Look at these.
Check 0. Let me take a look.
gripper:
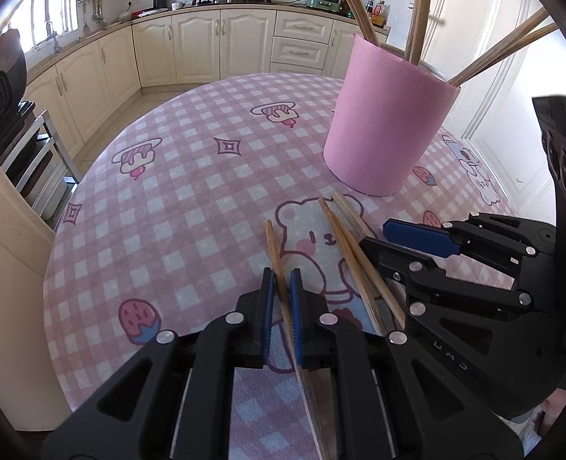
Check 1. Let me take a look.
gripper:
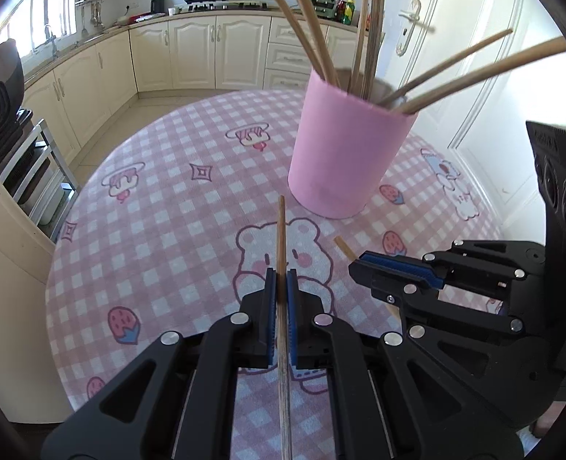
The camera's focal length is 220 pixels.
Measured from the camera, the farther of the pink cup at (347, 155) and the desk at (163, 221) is the desk.
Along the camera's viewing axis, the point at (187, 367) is 6.3 cm out.
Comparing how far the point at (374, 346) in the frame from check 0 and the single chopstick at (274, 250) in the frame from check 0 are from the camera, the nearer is the point at (374, 346) in the frame from check 0.
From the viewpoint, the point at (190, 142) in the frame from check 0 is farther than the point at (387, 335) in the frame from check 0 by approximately 11.5 cm.
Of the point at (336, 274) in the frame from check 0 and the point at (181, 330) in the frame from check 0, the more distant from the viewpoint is the point at (336, 274) in the frame from check 0.
